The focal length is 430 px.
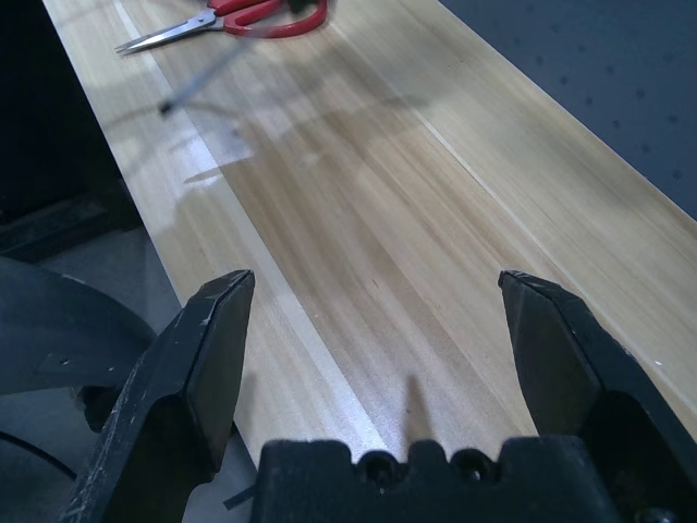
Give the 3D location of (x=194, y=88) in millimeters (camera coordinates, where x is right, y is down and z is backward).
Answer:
(-107, -121, -305)

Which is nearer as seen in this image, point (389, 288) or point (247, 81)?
point (389, 288)

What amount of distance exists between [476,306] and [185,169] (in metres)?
0.189

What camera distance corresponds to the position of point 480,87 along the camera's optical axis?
314 mm

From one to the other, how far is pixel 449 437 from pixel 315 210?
0.139 m

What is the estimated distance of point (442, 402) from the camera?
19.9 cm

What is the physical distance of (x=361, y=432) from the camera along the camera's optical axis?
191 millimetres

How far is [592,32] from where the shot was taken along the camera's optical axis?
26.5 cm

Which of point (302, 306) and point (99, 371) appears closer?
point (302, 306)

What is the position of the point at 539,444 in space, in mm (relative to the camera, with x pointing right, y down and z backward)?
(28, 26, -61)

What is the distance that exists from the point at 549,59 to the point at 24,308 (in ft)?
1.306

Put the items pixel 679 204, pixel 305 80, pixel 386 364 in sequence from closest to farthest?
pixel 386 364
pixel 679 204
pixel 305 80

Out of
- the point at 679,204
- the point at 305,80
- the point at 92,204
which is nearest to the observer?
the point at 679,204

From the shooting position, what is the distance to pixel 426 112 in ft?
0.980

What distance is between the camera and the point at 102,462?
0.068 m

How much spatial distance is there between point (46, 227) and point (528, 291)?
0.962m

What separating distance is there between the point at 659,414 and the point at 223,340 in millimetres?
87

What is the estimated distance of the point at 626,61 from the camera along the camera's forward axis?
255 millimetres

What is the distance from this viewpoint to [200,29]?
336mm

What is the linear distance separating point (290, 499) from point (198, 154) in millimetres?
254

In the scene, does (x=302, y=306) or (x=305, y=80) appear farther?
(x=305, y=80)

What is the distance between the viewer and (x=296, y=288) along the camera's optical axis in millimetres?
226

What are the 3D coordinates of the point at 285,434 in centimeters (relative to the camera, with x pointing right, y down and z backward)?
(-2.6, 7.7, -18.9)
